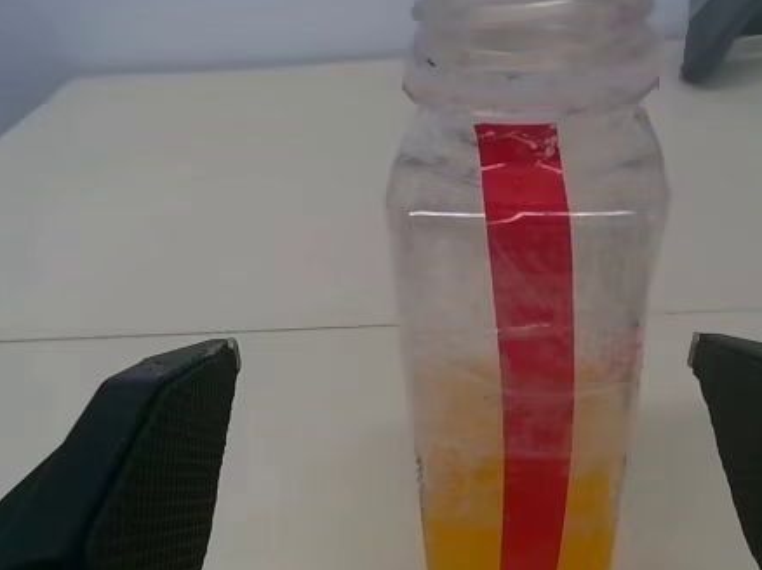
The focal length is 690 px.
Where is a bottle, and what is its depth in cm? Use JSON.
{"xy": [528, 193], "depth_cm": 10.0}
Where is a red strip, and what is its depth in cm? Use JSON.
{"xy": [521, 155], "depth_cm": 10.0}
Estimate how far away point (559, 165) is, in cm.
9.9
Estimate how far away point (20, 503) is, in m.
0.06
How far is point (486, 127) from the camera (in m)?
0.10
